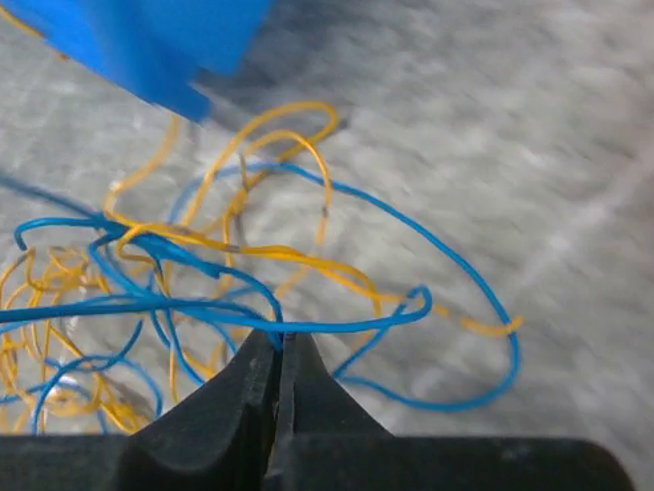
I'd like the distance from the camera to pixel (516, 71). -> Approx. 7 inches
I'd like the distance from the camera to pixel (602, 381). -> Approx. 7 inches
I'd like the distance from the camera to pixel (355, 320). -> Approx. 7 inches
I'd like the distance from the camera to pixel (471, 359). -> Approx. 7 inches
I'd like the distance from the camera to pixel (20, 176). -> Approx. 9 inches
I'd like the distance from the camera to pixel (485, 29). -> Approx. 7 inches
